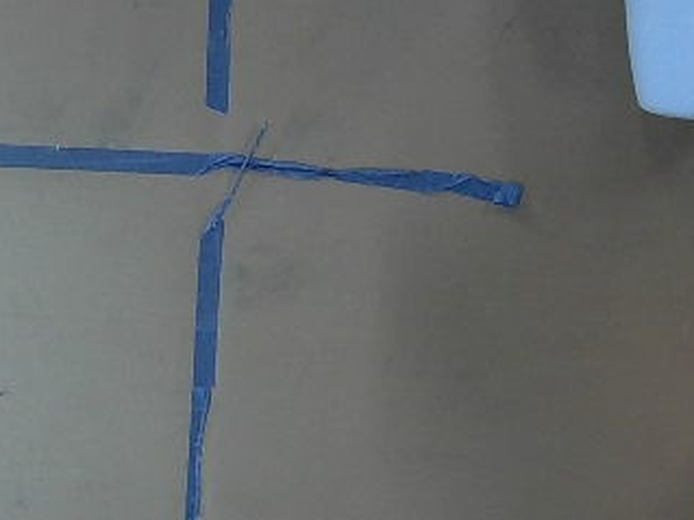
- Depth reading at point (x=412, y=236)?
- 46.0 cm
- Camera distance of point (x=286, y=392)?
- 46.8 cm
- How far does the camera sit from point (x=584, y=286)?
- 47.2 cm
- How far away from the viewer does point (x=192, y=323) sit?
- 45.8 cm
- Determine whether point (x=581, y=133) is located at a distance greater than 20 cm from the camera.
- yep
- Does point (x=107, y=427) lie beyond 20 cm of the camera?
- yep
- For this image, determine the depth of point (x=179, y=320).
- 45.7 cm
